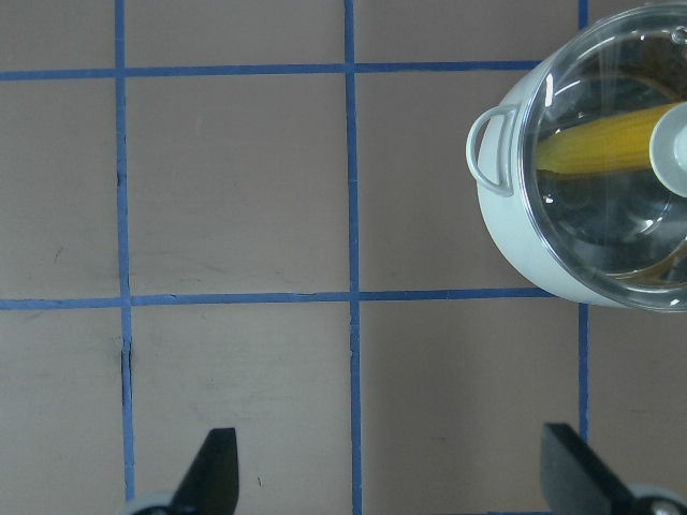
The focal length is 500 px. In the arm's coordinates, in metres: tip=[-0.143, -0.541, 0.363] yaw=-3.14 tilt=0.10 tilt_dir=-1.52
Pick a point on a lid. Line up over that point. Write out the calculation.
Lid: pixel (602, 147)
Going straight down, the gripper lands at: (360, 312)
Offset right in the image: about 0.210 m
Offset up in the image: about 0.152 m
Image right, in the arm's axes = (cos(yaw), sin(yaw)) = (cos(-3.14), sin(-3.14)) = (-1.000, -0.002)
Image up, in the arm's axes = (-sin(yaw), cos(yaw)) = (0.002, -1.000)
Move = offset right * image right + offset up * image up = 0.210 * (-1.000, -0.002) + 0.152 * (0.002, -1.000) = (-0.210, -0.152) m
Target = tip + move = (-0.143, -0.541) + (-0.210, -0.152) = (-0.353, -0.693) m
Length of the move = sqrt((-0.210)^2 + (-0.152)^2) = 0.259 m
Lined up already (within 0.02 m)? 0.259 >= 0.02, so no
